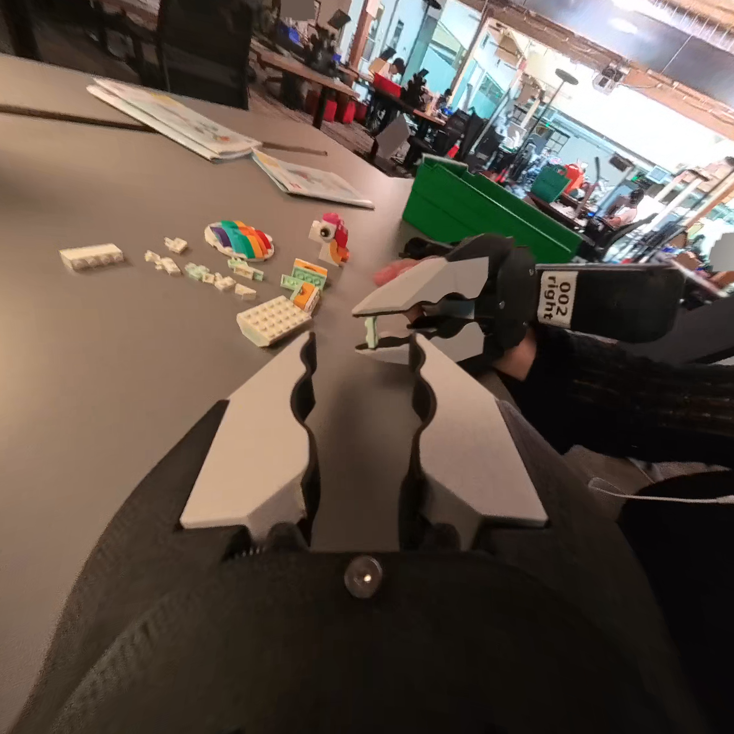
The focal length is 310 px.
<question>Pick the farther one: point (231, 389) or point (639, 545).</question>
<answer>point (639, 545)</answer>
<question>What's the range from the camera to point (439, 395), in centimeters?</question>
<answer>9.6</answer>
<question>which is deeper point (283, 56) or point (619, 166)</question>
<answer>point (619, 166)</answer>
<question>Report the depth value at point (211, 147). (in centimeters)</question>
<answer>42.1</answer>
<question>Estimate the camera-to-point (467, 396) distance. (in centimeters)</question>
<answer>9.5</answer>
